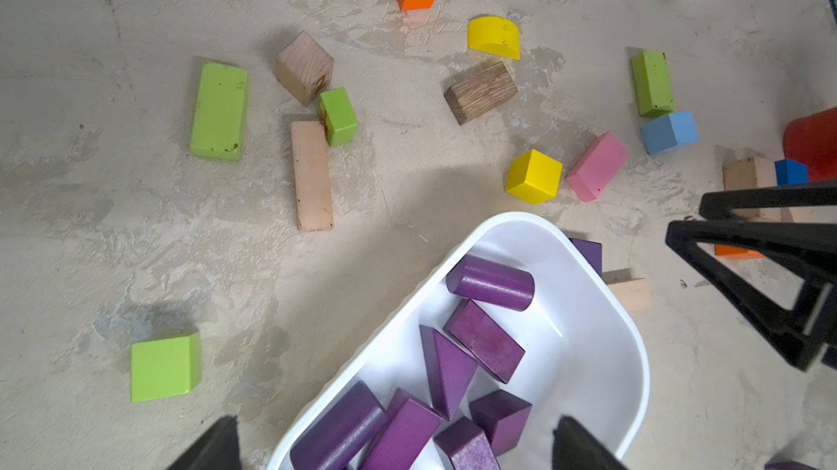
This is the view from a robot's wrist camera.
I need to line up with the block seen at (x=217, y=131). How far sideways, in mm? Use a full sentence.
Centering the tool tip on the block seen at (x=217, y=131) calls for a sideways translation of 120 mm to the left.
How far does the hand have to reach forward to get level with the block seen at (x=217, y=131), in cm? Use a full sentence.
For the fingertips to be even with the block seen at (x=217, y=131), the arm must advance 18.2 cm.
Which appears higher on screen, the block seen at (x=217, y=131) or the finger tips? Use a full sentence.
In the image, the block seen at (x=217, y=131) appears higher than the finger tips.
